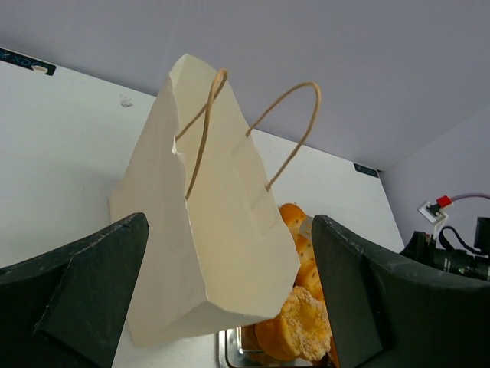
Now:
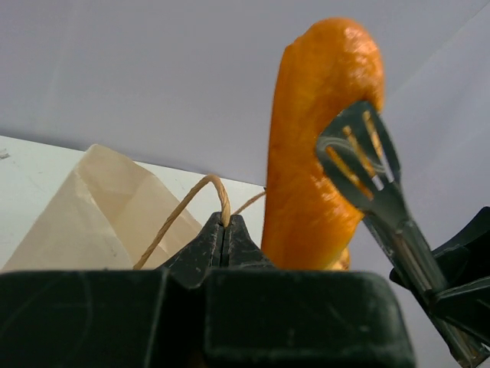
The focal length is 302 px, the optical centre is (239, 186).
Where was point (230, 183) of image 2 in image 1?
[319, 153]
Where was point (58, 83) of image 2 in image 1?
[173, 45]
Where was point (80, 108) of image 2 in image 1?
hidden
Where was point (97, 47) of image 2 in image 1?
[206, 12]
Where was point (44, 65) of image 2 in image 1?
[163, 28]
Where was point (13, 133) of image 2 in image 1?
[136, 86]
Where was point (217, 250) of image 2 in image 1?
on the gripper
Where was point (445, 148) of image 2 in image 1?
out of view
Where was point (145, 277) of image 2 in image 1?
on the gripper
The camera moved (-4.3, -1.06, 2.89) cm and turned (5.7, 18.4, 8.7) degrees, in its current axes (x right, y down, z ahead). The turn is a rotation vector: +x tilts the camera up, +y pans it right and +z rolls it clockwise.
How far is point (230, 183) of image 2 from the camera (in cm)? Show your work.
Match in image 1: (319, 153)
Lens distortion: small
With the camera's turn undone = (319, 153) rotated by (-5.7, -18.4, -8.7) degrees = (217, 180)
Parallax in x = 217 - 230 = -13 px
Pixels from centre = 217 - 239 = -22 px
Depth = (focal length × move right - pixels from centre × move ahead) / parallax = (302 × (-4.3) - (-22) × 2.89) / (-13) = (-1298.6 - (-63.58)) / (-13) = -1235.02 / (-13) = 95.0 cm
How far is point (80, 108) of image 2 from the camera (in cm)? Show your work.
Match in image 1: hidden, so can't triangulate
Estimated depth ≈ 60.2 cm
